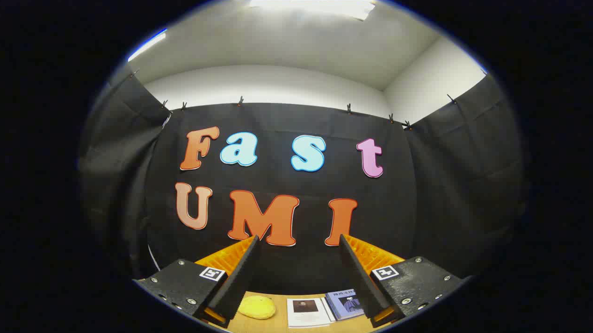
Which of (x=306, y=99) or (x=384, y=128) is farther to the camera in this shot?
(x=306, y=99)

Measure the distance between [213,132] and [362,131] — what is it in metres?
0.985

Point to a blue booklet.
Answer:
(344,304)

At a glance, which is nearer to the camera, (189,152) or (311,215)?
(311,215)

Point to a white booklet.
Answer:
[307,312]

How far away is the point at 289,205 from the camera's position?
730 mm

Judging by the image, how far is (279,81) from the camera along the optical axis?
6.127 ft

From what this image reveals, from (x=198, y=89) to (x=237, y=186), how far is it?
1.978 meters

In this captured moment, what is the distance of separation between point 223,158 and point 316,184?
54.4 cm

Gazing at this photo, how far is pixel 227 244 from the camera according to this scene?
2.108 feet

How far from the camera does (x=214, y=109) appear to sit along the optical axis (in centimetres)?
96.9

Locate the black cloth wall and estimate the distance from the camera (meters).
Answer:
(297, 185), 0.772 meters

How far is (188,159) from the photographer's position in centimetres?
81.5

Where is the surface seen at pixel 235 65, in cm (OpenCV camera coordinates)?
(-102.1, -191.6, 183.6)

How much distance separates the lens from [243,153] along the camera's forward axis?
82.5 cm

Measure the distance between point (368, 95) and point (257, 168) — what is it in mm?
2386

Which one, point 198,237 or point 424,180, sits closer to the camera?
point 198,237

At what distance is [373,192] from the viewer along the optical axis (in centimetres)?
77.6

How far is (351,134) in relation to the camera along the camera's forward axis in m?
0.914

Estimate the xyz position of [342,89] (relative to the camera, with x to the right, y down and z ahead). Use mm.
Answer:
(696, -1392, 2042)
